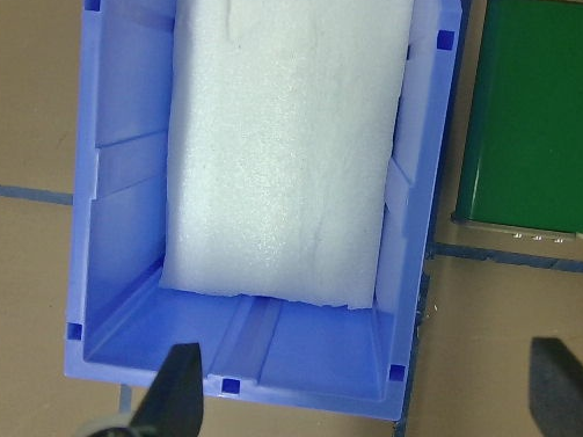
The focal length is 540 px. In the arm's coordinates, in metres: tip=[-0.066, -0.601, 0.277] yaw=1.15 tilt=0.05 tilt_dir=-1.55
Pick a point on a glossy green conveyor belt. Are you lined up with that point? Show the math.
Glossy green conveyor belt: at (571, 113)
Where the gripper would land: (349, 194)
Offset right in the image ≈ 0.150 m
Offset up in the image ≈ 0.063 m
Image right, in the arm's axes = (cos(yaw), sin(yaw)) = (cos(1.15), sin(1.15)) = (0.408, 0.913)
Image up, in the arm's axes = (-sin(yaw), cos(yaw)) = (-0.913, 0.408)
Move = offset right × image right + offset up × image up = 0.150 × (0.408, 0.913) + 0.063 × (-0.913, 0.408) = (0.004, 0.163) m
Target = tip + move = (-0.066, -0.601) + (0.004, 0.163) = (-0.062, -0.438) m
Length of the move = √(0.004² + 0.163²) = 0.163 m
Lined up (within 0.02 m)? 0.163 ≥ 0.02, so no
